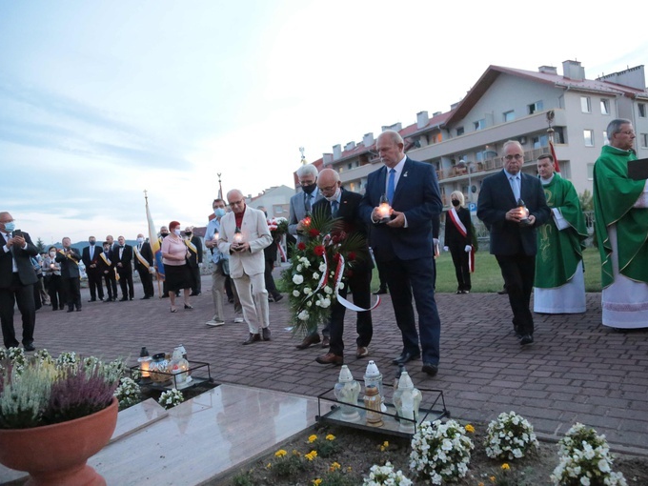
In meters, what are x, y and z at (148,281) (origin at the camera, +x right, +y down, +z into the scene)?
(-6.35, 1.39, 18.71)

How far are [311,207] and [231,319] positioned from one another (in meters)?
4.84

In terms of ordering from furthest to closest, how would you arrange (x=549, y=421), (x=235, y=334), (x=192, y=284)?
(x=192, y=284), (x=235, y=334), (x=549, y=421)

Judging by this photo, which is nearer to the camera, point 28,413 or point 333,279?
point 28,413

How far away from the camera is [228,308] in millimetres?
13040

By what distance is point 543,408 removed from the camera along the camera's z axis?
389 cm

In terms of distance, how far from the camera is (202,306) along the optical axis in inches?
542

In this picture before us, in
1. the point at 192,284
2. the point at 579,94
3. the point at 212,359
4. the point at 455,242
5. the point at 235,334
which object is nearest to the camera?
the point at 212,359

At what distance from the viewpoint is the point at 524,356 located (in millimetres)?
5440

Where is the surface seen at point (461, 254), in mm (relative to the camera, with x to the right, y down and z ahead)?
(3059, 265, 11399)

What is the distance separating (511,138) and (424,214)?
4275cm

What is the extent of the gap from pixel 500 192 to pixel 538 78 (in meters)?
41.2

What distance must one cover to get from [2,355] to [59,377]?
533 cm

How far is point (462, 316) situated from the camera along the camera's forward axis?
822 cm

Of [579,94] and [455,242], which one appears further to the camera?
[579,94]

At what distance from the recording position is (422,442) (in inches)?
121

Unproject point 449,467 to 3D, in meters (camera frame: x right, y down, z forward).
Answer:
(0.73, 1.30, 2.97)

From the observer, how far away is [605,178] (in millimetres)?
6383

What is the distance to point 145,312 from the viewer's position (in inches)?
541

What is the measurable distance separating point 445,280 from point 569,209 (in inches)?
284

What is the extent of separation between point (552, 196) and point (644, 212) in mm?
1680

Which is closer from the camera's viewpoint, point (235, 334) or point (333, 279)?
point (333, 279)

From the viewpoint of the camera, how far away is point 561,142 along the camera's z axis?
42.2 metres
